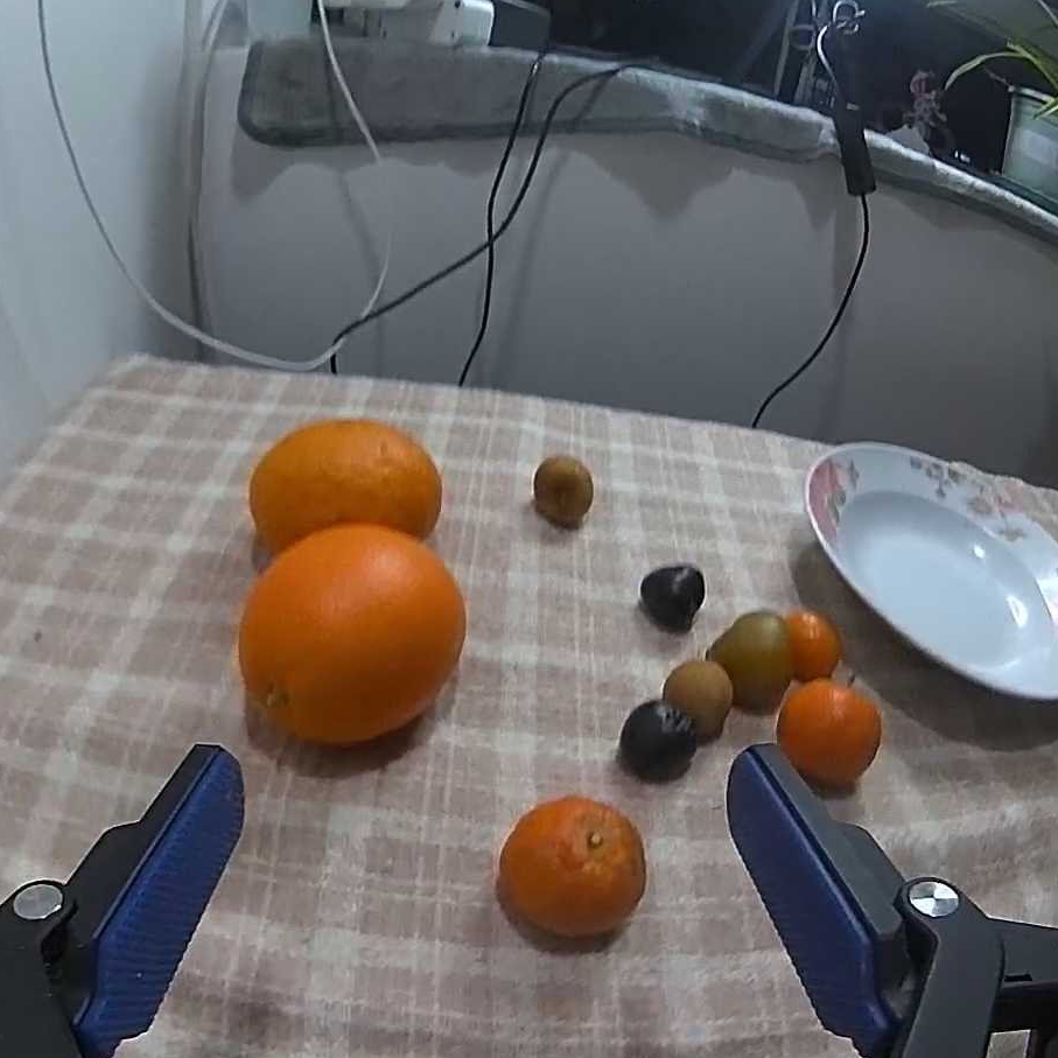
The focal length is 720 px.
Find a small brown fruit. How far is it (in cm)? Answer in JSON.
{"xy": [561, 482], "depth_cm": 31.1}
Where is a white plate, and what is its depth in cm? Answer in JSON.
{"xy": [918, 534], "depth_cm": 33.7}
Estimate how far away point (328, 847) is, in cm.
19.2
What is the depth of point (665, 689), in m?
0.240
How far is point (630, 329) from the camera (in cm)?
54.0
